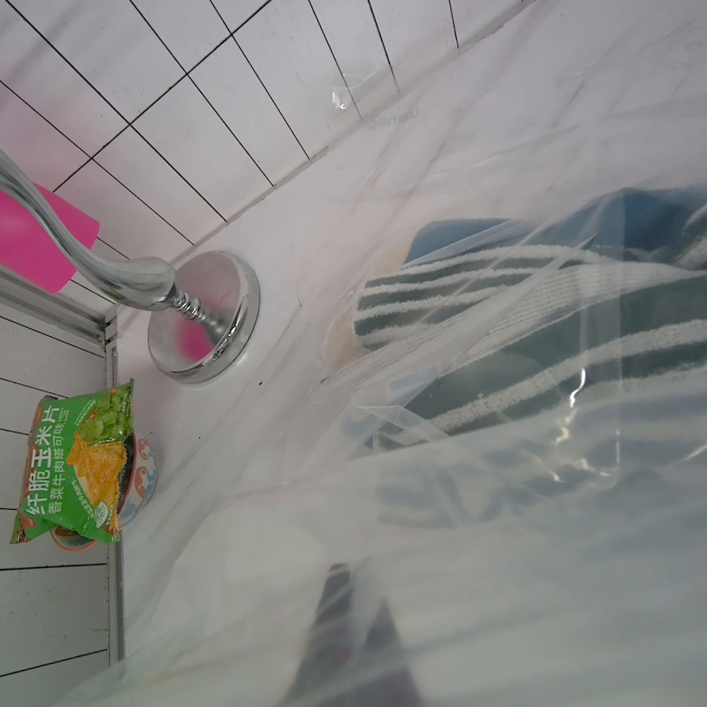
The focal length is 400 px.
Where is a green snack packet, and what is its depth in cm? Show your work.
Pixel: (79, 458)
Endpoints: (28, 454), (130, 472)
Size in pixels = √((130 − 28)² + (472 − 454)²) = 104 px
Physical size ≈ 9.2 cm
Depth = focal length × physical size / size in pixels = 400 × 9.2 / 104 = 35.4 cm
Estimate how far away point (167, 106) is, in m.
0.423
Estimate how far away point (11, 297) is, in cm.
51.1
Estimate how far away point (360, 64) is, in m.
0.444
